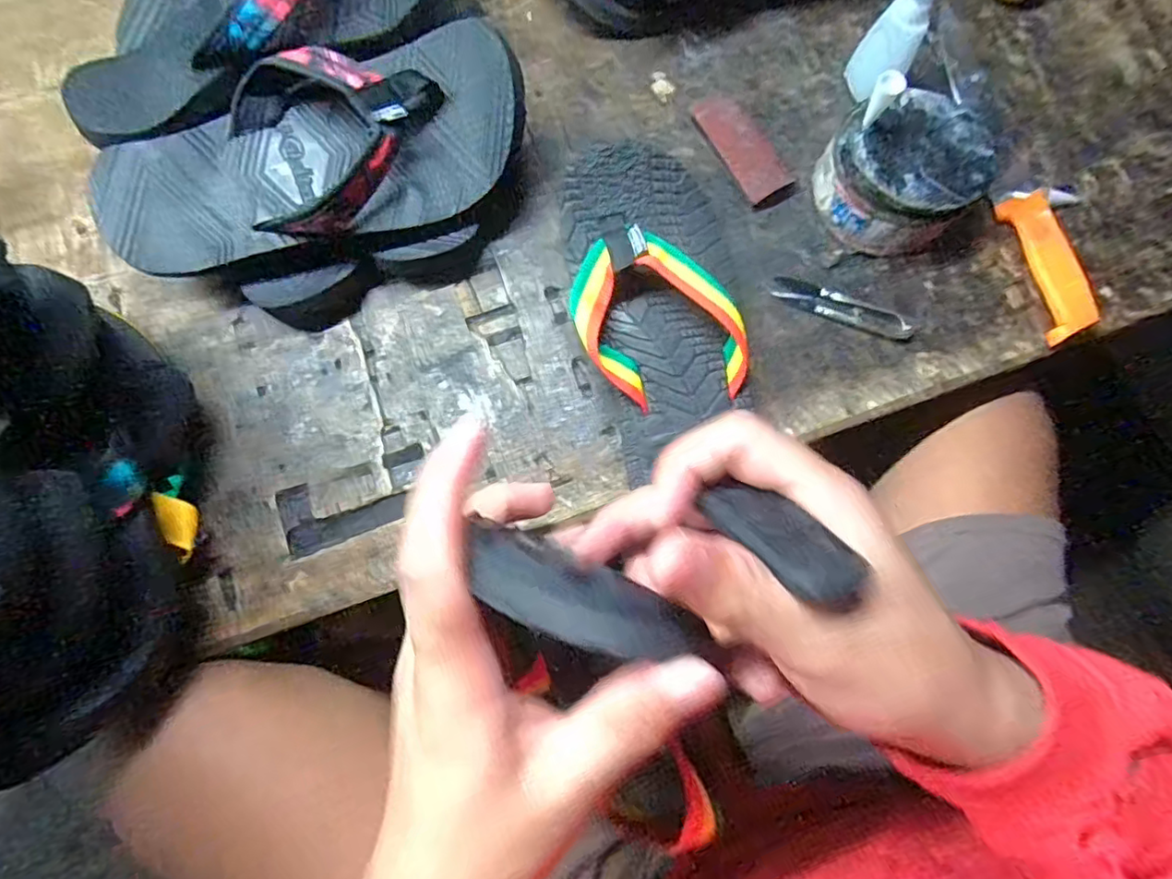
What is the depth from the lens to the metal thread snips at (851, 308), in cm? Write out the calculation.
Opposite edges: (772, 284), (914, 334)
True size across the line of sight ≈ 10.8 cm
Apparent size = √((914 - 772)² + (334 - 284)²) = 151 px
Focal length ≈ 610 px
Distance = focal length · true size / apparent size = 610 · 10.8 / 151 = 43.6 cm
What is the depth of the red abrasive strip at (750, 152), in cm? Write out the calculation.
Opposite edges: (708, 98), (779, 202)
True size across the line of sight ≈ 9.5 cm
Apparent size = √((779 - 708)² + (202 - 98)²) = 126 px
Distance = focal length · true size / apparent size = 610 · 9.5 / 126 = 46.0 cm
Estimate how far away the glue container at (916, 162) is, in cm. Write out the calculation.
Opposite edges: (813, 172), (998, 172)
True size across the line of sight ≈ 13.1 cm
Apparent size = 998 - 813 = 185 px
Distance = focal length · true size / apparent size = 610 · 13.1 / 185 = 43.2 cm
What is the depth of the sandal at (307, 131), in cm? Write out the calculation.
Opposite edges: (90, 198), (524, 114)
True size across the line of sight ≈ 28.7 cm
Apparent size = √((524 - 90)² + (198 - 114)²) = 442 px
Distance = focal length · true size / apparent size = 610 · 28.7 / 442 = 39.6 cm
